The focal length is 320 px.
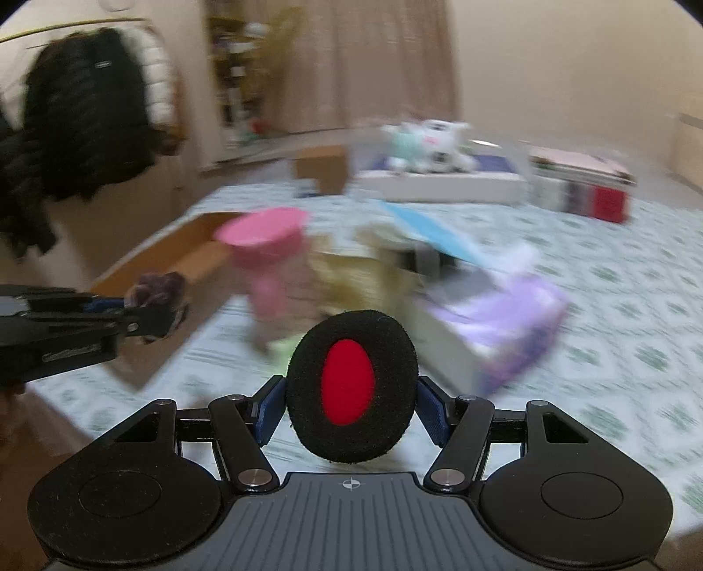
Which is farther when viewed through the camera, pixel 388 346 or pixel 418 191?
pixel 418 191

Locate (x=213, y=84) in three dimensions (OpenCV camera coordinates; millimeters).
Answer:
(-874, -1391, 1616)

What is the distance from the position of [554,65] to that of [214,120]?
6.367ft

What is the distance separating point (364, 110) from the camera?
2.002 metres

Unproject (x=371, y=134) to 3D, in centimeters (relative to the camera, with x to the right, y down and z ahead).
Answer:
(12.5, -101.8, 179.0)

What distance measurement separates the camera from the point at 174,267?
55.2cm

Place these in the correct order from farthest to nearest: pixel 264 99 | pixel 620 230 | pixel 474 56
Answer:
pixel 264 99 > pixel 474 56 > pixel 620 230

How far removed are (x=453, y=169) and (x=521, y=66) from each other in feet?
3.339

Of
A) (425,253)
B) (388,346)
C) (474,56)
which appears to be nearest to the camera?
(388,346)

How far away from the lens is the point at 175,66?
129.5 centimetres

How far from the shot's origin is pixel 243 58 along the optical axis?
146.1 cm

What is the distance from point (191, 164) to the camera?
5.517ft

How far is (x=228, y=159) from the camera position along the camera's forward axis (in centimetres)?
167.5

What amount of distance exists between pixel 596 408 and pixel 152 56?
5.279ft

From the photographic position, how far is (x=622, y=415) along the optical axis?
20.8 cm

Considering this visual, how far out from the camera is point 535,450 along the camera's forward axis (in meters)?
0.061

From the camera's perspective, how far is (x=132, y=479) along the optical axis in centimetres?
4.8

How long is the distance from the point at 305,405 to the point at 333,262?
20.7cm

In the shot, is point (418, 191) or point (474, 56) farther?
point (474, 56)

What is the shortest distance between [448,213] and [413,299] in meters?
0.386

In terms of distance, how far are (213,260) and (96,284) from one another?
22.0cm

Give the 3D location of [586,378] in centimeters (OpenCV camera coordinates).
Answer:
(22.8, 7.2, 25.2)

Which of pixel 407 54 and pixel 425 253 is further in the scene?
pixel 407 54
